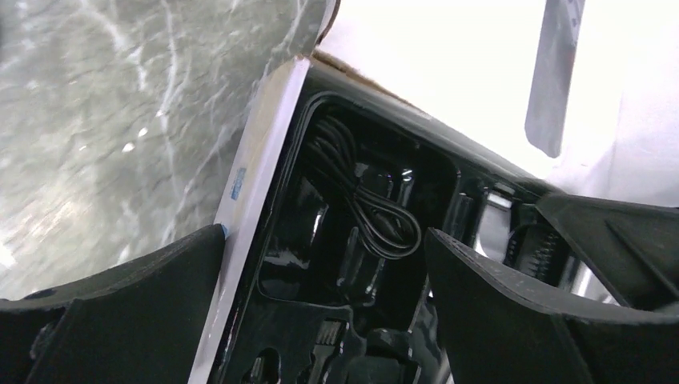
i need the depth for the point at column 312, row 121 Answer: 159mm
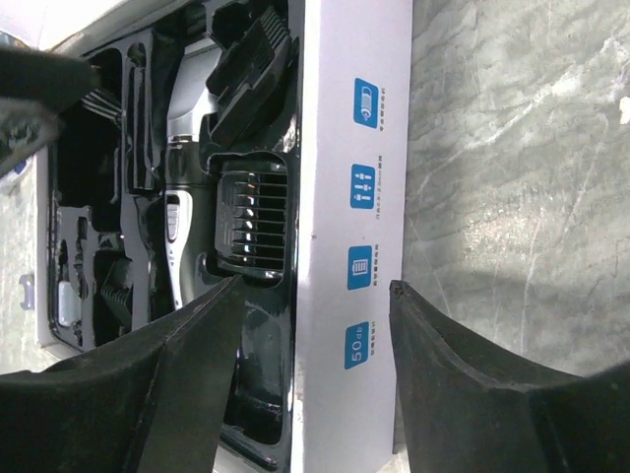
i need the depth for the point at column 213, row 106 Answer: 194mm
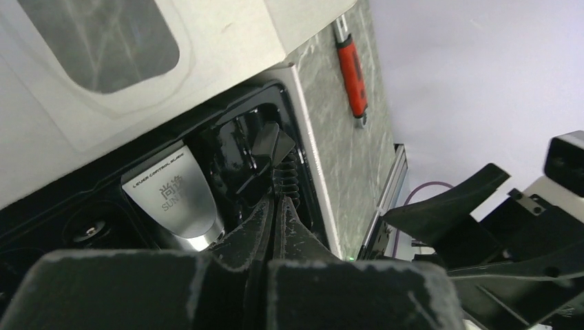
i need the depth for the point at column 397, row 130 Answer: 636mm
